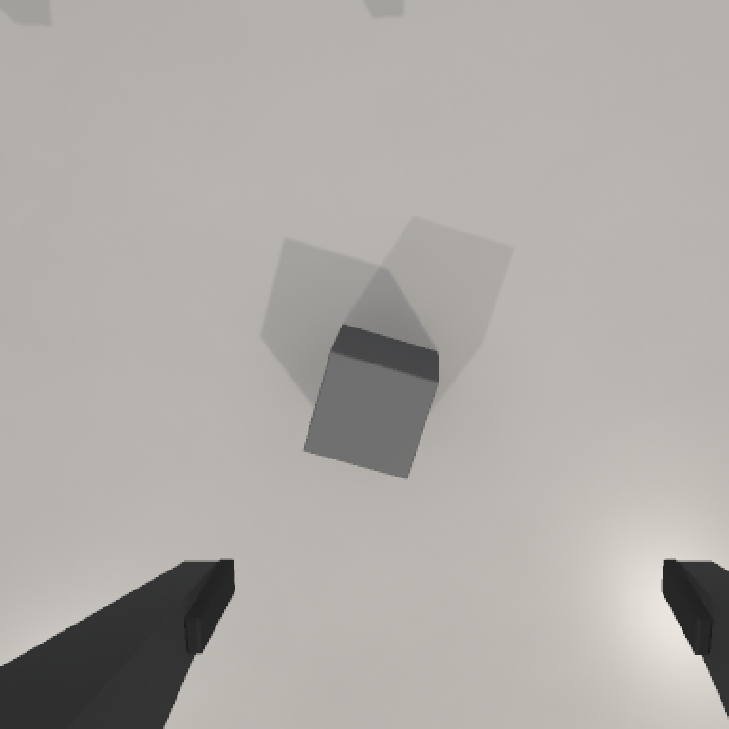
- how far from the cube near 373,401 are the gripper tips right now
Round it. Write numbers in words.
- Eight centimetres
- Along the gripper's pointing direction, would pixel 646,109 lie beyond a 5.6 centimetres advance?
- Yes
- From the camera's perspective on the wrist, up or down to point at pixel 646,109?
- Up
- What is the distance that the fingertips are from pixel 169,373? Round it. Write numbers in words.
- Fourteen centimetres
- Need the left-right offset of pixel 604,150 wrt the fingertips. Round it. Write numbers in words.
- Right: five centimetres
